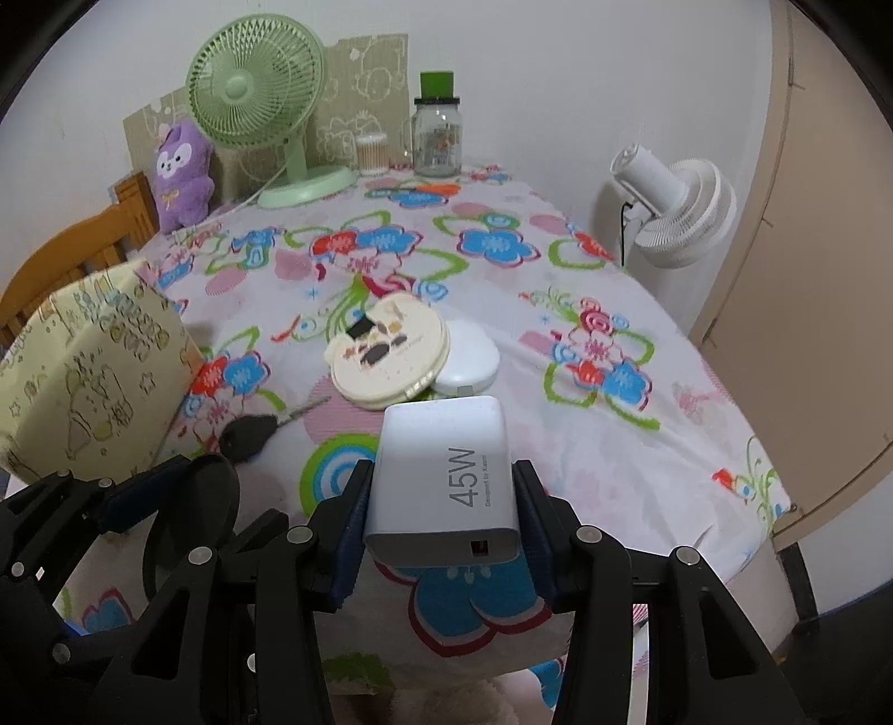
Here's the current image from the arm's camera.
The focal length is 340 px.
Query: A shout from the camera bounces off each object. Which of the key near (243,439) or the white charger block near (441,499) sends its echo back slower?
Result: the key
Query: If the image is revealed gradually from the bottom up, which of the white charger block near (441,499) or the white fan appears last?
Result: the white fan
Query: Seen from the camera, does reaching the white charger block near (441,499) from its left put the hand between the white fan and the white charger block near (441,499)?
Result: no
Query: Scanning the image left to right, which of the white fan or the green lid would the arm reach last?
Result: the white fan
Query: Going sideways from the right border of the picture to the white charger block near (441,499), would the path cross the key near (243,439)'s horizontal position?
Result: no
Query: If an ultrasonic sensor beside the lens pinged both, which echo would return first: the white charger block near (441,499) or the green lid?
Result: the white charger block
